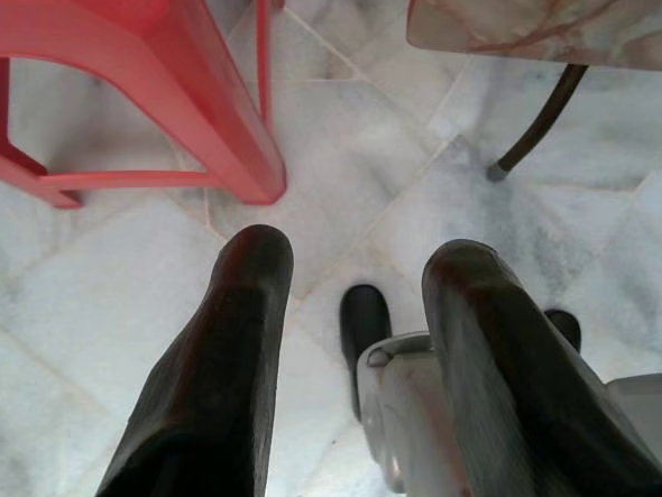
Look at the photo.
Operator: Measure how far the surface at (31, 433) and the surface at (224, 74) are from each other. (in mm)
Robot: Approx. 595 millimetres
Operator: Less than 1200 millimetres between the lens and the surface at (350, 319)? (Y/N)
Robot: Y
Operator: please estimate depth for the surface at (146, 277)
(in mm)
Robot: Approx. 635 millimetres
Operator: Which sits closer to the camera, the surface at (330, 160) or the surface at (224, 74), in this frame?
Robot: The surface at (224, 74)
Operator: Q: distance between the surface at (146, 277) and the surface at (38, 440), in mm?
Robot: Approx. 273 millimetres
Operator: Tell me how far into the scene the surface at (31, 433) sits, measured from the camera. (in mm)
Robot: Approx. 628 millimetres
Operator: How long would a straight line from the surface at (104, 226) to the surface at (330, 160) be, in mm?
Robot: Approx. 336 millimetres
